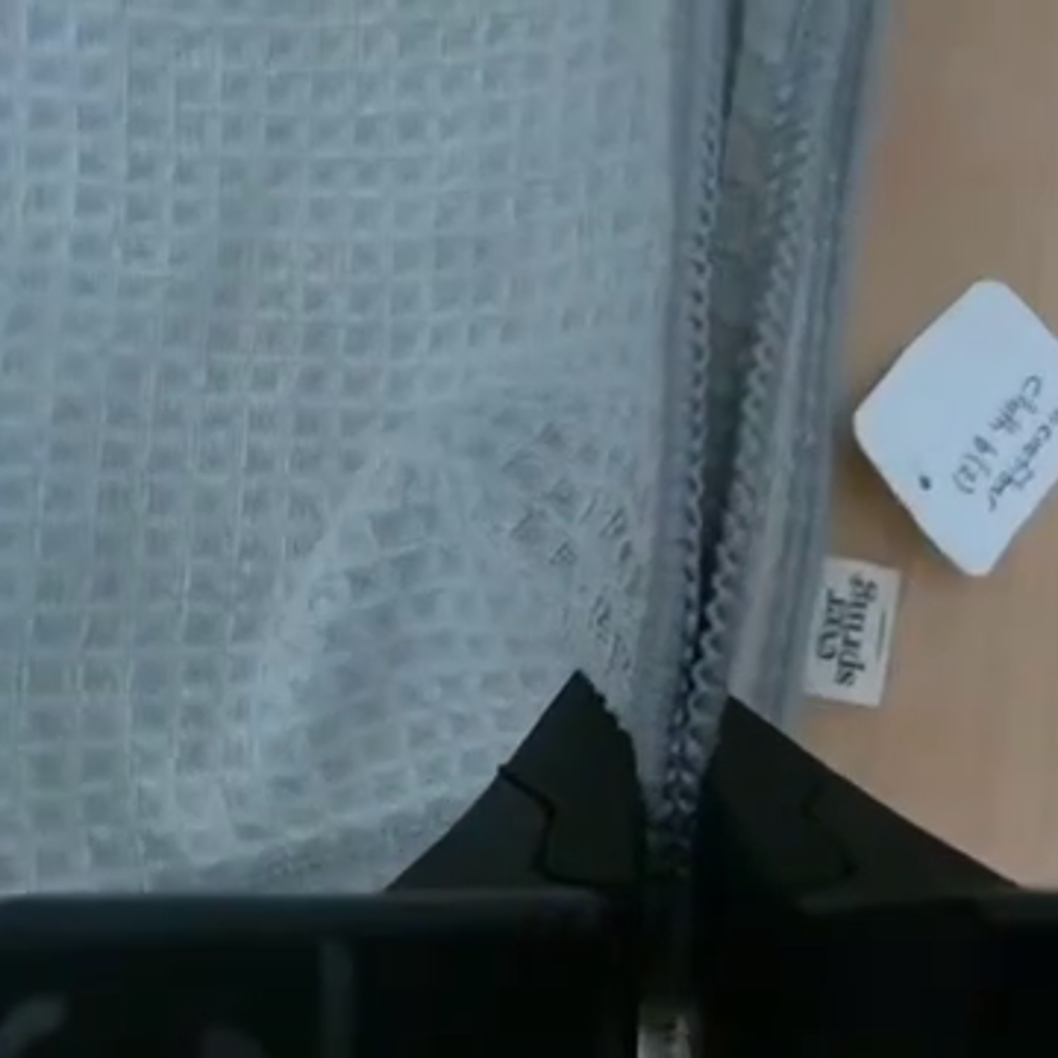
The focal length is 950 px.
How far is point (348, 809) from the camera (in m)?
0.141
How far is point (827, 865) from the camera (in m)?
0.061
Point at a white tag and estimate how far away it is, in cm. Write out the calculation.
Location: (980, 421)
Edge pixels: (905, 349), (1048, 493)
Size in the image = √((1048 − 905)² + (493 − 349)²) = 203 px
True size ≈ 3.5 cm
Distance from the camera = focal length × true size / size in the image = 950 × 3.5 / 203 = 16.4 cm
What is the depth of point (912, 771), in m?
0.160
